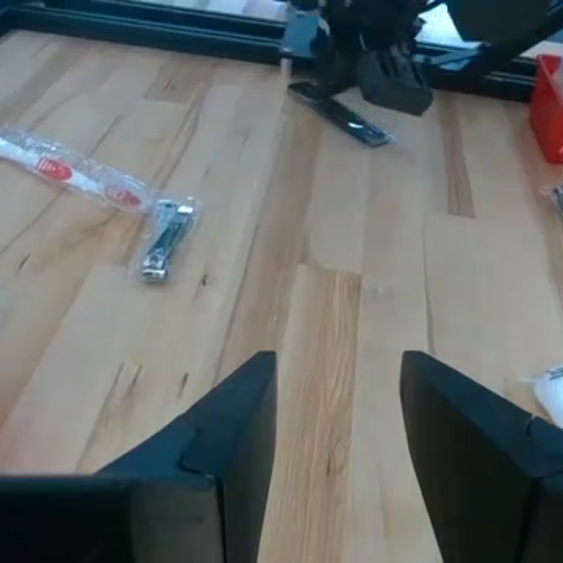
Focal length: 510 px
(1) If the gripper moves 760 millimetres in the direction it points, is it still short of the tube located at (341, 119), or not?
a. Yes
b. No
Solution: b.
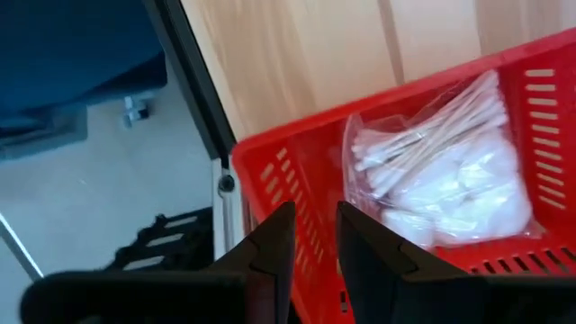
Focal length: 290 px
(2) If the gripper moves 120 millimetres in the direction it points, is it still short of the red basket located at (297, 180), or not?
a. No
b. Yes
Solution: a.
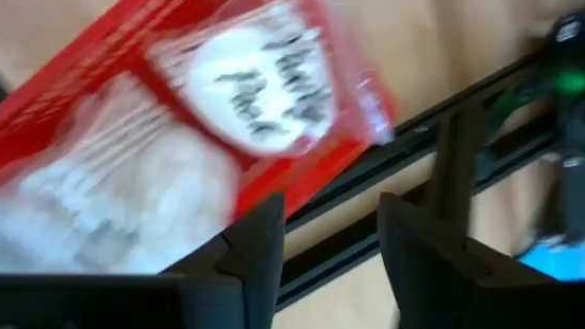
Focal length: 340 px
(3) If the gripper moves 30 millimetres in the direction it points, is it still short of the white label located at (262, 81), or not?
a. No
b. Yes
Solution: b.
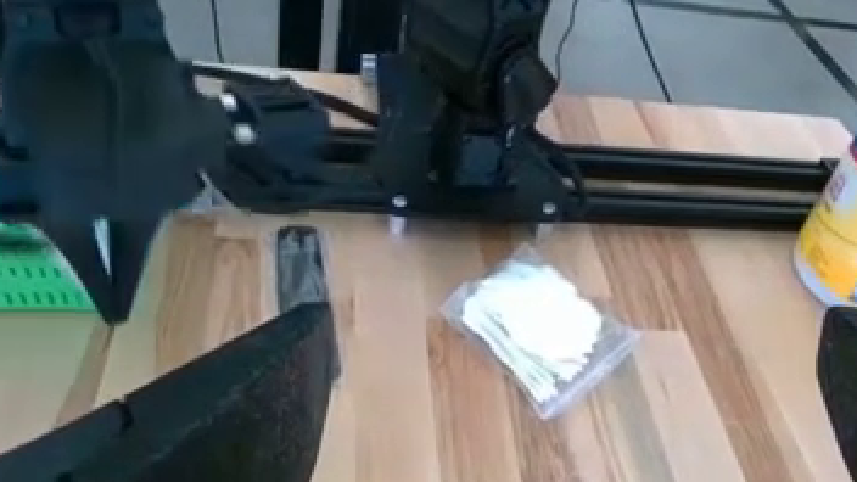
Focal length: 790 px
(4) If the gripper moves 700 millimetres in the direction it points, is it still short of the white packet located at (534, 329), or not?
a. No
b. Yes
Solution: a.
